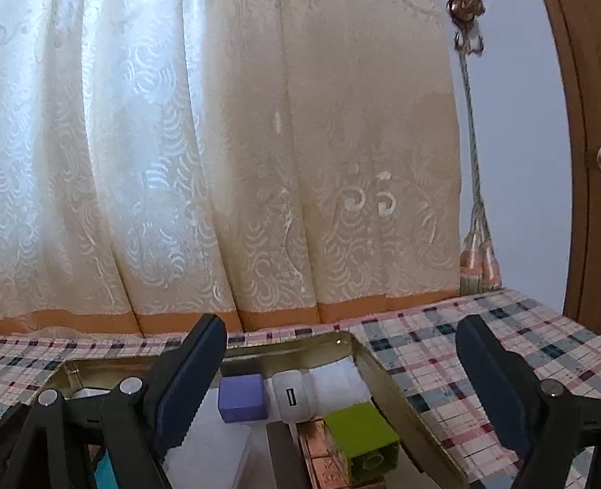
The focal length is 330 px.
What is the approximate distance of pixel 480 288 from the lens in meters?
0.44

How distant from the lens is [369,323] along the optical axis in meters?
0.40

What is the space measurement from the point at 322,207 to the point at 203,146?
0.520 feet

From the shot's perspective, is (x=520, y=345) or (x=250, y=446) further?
(x=520, y=345)

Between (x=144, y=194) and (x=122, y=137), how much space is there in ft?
0.25

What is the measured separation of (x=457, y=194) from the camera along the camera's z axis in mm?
386

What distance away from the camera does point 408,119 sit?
353 mm

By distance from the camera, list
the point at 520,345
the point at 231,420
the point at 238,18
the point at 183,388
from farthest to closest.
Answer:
the point at 238,18
the point at 520,345
the point at 231,420
the point at 183,388

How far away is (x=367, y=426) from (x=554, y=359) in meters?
0.23

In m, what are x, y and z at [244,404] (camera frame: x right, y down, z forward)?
(-0.047, 0.127, 0.238)

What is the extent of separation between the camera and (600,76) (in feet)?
1.41

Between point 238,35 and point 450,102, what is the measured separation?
27.3cm

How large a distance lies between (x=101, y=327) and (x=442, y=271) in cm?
48.9

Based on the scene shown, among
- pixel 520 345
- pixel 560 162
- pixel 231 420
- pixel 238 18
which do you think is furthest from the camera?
pixel 560 162

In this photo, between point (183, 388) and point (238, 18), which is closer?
point (183, 388)

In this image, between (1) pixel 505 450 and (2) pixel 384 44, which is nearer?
(1) pixel 505 450

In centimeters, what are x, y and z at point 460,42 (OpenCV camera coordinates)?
(24.6, -32.1, 40.3)

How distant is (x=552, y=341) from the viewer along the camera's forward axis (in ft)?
0.89

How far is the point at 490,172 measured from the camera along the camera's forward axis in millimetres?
448

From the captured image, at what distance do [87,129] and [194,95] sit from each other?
0.15 m

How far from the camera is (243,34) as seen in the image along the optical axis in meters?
0.32

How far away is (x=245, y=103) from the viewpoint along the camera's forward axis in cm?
34.7

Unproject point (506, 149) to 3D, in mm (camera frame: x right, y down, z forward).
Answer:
(336, -155, 446)
